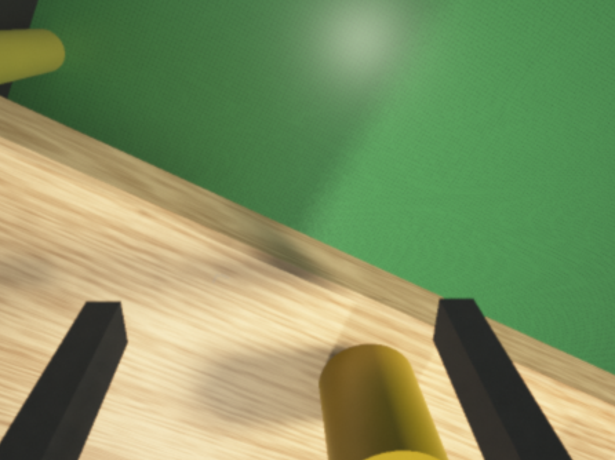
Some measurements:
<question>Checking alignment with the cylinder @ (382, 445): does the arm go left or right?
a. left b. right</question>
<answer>b</answer>
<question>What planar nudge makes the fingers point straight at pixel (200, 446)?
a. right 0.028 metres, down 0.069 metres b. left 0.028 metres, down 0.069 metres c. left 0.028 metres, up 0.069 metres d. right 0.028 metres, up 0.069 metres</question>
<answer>b</answer>
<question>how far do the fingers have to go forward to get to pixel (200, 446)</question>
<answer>0.016 metres</answer>
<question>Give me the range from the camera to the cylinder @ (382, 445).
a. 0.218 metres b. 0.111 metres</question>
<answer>b</answer>
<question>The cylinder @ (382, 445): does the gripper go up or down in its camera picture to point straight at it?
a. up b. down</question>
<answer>b</answer>
